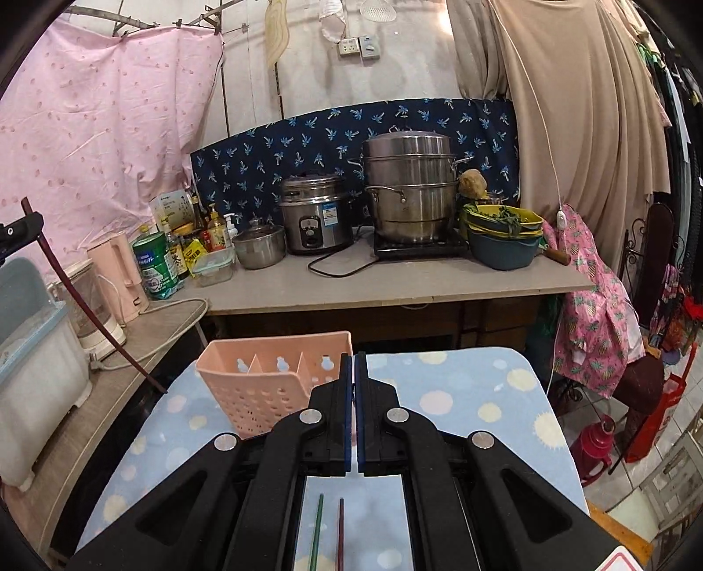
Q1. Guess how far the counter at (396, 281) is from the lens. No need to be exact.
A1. 67 cm

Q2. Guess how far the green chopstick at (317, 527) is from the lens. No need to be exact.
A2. 22 cm

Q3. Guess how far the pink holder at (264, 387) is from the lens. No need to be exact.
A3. 27 cm

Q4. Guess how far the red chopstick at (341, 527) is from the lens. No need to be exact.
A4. 22 cm

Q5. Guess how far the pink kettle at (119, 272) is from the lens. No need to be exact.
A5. 54 cm

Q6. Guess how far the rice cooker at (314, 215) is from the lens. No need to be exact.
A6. 83 cm

